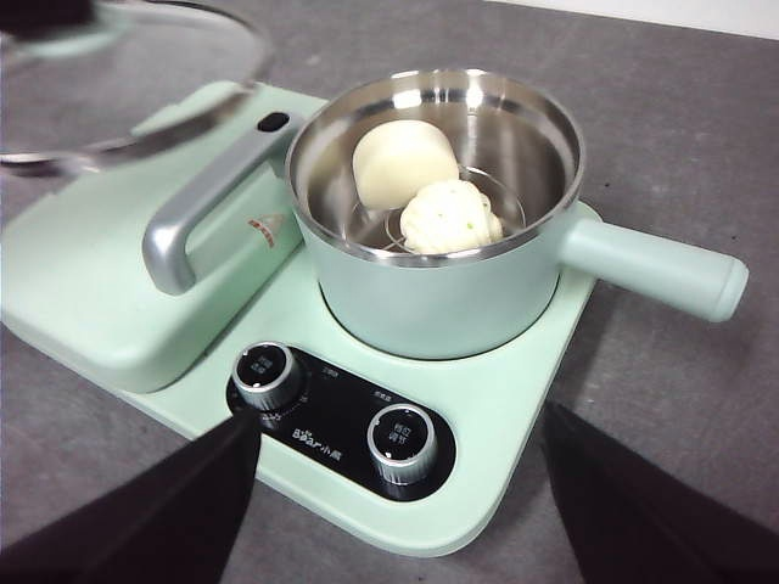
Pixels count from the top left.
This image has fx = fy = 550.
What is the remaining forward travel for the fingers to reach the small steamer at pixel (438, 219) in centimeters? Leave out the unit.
18.2
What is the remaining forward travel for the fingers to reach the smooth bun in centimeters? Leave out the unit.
21.9
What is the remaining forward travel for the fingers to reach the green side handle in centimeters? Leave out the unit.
14.0
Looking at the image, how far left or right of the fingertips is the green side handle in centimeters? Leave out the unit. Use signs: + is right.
11.8
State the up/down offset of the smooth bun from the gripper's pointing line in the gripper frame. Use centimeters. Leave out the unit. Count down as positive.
-2.6
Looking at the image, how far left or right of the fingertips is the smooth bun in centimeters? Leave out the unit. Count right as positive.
0.3
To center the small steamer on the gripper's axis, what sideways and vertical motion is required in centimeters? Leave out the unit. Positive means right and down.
(2.1, -0.2)
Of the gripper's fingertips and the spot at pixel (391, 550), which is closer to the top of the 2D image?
the gripper's fingertips
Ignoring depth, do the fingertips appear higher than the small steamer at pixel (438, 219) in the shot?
no
